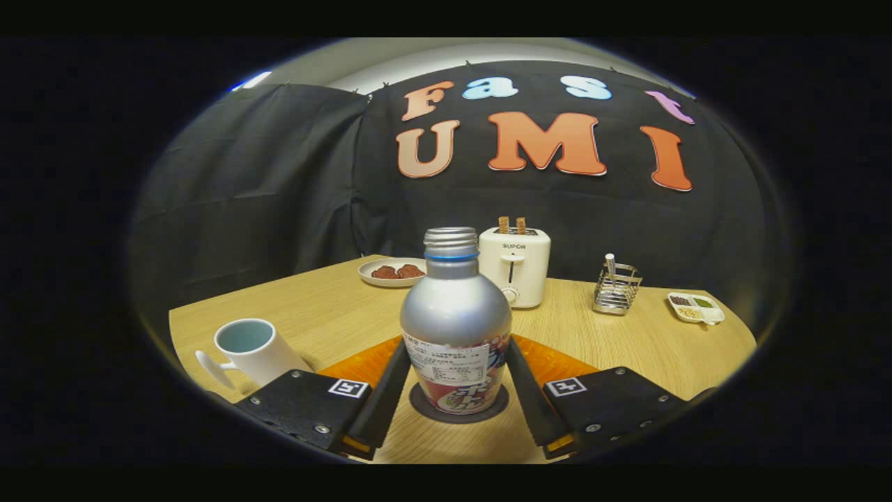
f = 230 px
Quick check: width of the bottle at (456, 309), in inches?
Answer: About 2.3 inches.
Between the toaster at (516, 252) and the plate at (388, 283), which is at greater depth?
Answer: The plate.
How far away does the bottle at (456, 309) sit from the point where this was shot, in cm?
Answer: About 10.6 centimetres.
